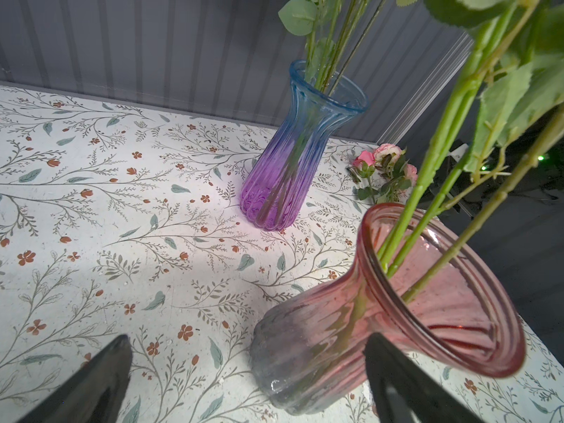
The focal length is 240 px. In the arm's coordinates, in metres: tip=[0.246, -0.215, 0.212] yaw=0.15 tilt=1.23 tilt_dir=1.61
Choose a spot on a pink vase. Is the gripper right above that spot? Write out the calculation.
Pink vase: pixel (460, 323)
Going straight down, the gripper lands at: (185, 408)
Gap right in the picture ≈ 0.141 m
Gap up in the picture ≈ 0.025 m
Picture right, in the arm's axes = (cos(yaw), sin(yaw)) = (cos(0.15), sin(0.15)) = (0.989, 0.149)
Picture up, in the arm's axes = (-sin(yaw), cos(yaw)) = (-0.149, 0.989)
Move = gap right × picture right + gap up × picture up = 0.141 × (0.989, 0.149) + 0.025 × (-0.149, 0.989) = (0.136, 0.046) m
Goal = tip + move = (0.246, -0.215) + (0.136, 0.046) = (0.382, -0.169) m
Length of the move = √(0.136² + 0.046²) = 0.144 m
Lined up (within 0.02 m)? 0.144 ≥ 0.02, so no
